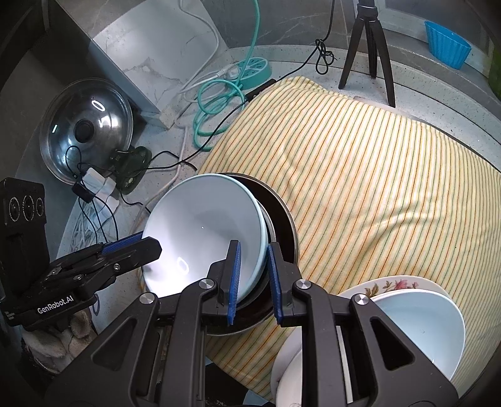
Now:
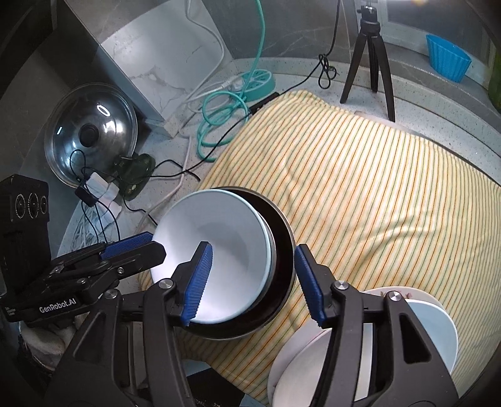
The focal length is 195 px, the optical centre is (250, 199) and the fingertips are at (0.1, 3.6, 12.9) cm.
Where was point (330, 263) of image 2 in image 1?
[333, 252]
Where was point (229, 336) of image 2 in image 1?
[228, 331]
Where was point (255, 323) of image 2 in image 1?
[257, 316]
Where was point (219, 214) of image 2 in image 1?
[214, 202]
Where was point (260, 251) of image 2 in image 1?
[256, 240]
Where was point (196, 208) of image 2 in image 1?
[190, 197]
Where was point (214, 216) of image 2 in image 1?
[208, 204]
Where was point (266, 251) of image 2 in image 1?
[261, 240]
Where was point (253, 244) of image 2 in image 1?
[250, 232]
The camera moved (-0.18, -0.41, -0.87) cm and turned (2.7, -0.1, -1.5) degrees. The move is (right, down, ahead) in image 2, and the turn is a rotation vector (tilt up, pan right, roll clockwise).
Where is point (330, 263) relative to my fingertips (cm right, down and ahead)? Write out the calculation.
Same point in image 1: (333, 252)
Lens distortion: too large to triangulate
Estimated depth ≈ 18.5 cm
Right of the camera ≈ 8.3 cm
Down from the camera ≈ 6.8 cm
Offset = (right, down, depth) − fingertips = (8.3, 6.8, 18.5) − (0.1, 3.6, 12.9) = (8.2, 3.2, 5.6) cm
Between the fingers? no
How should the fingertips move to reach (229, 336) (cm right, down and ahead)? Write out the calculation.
Same point in image 1: (228, 331)
Lens distortion: too large to triangulate
Estimated depth ≈ 12.5 cm
Right of the camera ≈ -1.7 cm
Down from the camera ≈ 10.8 cm
Offset = (right, down, depth) − fingertips = (-1.7, 10.8, 12.5) − (0.1, 3.6, 12.9) = (-1.8, 7.2, -0.4) cm
Between the fingers? no
